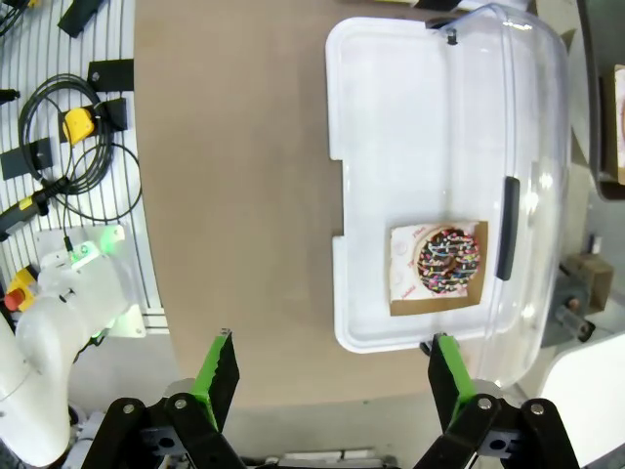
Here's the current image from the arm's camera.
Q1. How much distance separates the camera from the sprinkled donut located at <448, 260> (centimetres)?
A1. 46 centimetres

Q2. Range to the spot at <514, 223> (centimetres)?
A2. 27 centimetres

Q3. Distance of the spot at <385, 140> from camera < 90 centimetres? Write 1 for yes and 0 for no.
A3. 1

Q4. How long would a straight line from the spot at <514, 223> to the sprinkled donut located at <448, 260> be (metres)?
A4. 0.19 metres

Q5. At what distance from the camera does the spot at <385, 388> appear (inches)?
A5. 22 inches

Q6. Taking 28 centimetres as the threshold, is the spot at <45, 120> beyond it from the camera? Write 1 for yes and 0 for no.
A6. 1

